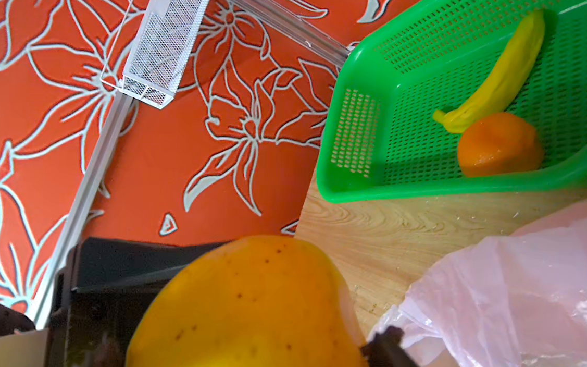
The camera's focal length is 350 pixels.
sensor-to-spot at pixel <450, 307> distance: 234 mm
true distance the spot at pixel <450, 307> to the spot at pixel <370, 334>: 312 mm
sensor-to-spot at pixel <370, 334> distance: 520 mm
viewer distance to the spot at pixel <337, 26>: 766 mm
straight-line distance the spot at pixel <337, 26> to the spot at pixel <146, 50>: 427 mm
distance from the spot at pixel <13, 14> to the spot at pixel <404, 314>: 726 mm
distance from camera to the spot at pixel <146, 50>: 528 mm
depth of the spot at pixel <13, 14>: 536 mm
